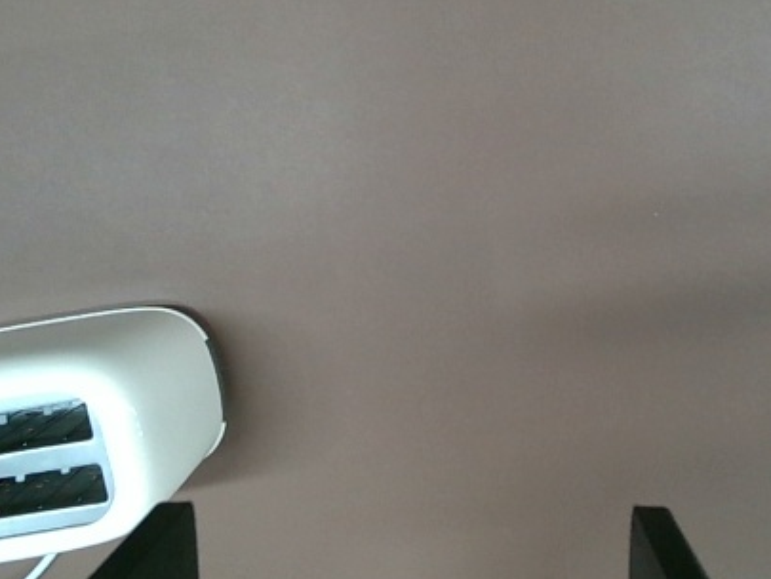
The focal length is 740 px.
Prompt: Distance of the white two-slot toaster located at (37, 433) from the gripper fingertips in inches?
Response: 17.1 in.

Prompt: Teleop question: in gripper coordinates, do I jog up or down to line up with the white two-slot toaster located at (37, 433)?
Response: Down.

